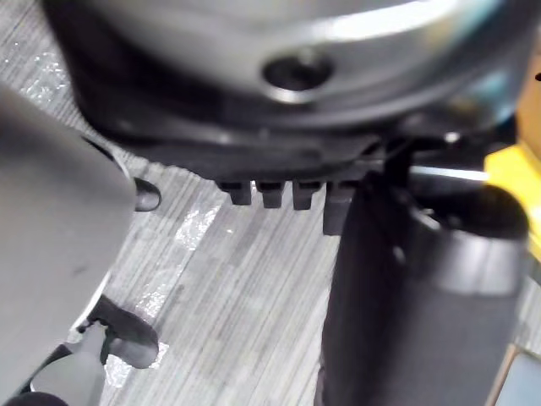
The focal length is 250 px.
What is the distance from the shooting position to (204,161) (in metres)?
0.061

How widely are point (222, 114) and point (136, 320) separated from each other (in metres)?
0.591

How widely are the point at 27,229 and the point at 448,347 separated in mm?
143

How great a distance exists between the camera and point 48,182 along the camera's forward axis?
10.6cm

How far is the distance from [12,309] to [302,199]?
0.128 m

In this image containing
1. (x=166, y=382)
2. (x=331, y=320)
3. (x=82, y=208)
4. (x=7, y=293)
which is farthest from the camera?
(x=166, y=382)

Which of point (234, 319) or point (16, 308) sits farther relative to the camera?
point (234, 319)

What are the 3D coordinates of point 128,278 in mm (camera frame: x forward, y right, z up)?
(555, -339, -135)

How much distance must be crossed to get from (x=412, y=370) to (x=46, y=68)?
75.8cm

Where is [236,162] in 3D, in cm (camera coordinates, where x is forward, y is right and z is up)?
(6.1, -1.1, 1.3)

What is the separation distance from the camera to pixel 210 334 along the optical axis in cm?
63.5

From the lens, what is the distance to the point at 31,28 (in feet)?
1.576

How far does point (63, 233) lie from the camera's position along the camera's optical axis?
0.114 m

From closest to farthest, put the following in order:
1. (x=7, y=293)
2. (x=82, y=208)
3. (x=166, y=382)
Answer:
(x=7, y=293)
(x=82, y=208)
(x=166, y=382)

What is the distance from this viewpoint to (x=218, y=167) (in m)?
0.066

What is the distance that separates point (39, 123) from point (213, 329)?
62.2 centimetres

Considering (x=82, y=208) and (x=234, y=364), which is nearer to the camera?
(x=82, y=208)

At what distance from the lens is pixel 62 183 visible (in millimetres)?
112

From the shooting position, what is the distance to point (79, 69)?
4.4 cm

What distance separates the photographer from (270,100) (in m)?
0.043

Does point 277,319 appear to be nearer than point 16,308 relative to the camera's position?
No

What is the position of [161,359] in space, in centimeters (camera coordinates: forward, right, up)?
(59.8, -28.7, -33.9)

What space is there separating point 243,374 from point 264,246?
13.95 inches
